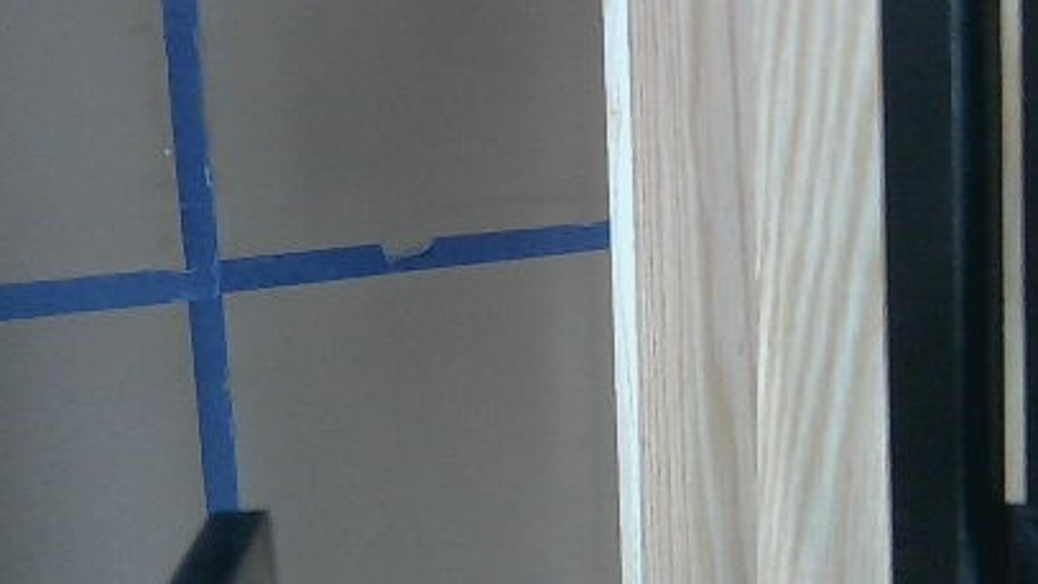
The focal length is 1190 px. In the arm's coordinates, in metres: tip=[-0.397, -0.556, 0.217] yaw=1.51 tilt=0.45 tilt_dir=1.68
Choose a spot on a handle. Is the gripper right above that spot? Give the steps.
Handle: at (932, 289)
Where the gripper would land: (279, 300)
Gap right in the image: about 0.024 m
Gap up in the image: about 0.038 m
Image right, in the arm's axes = (cos(yaw), sin(yaw)) = (cos(1.51), sin(1.51)) = (0.061, 0.998)
Image up, in the arm's axes = (-sin(yaw), cos(yaw)) = (-0.998, 0.061)
Move = gap right * image right + gap up * image up = 0.024 * (0.061, 0.998) + 0.038 * (-0.998, 0.061) = (-0.036, 0.026) m
Goal = tip + move = (-0.397, -0.556) + (-0.036, 0.026) = (-0.433, -0.530) m
Distance to move = sqrt((-0.036)^2 + 0.026^2) = 0.044 m
Lined up (within 0.02 m)? 0.044 >= 0.02, so no
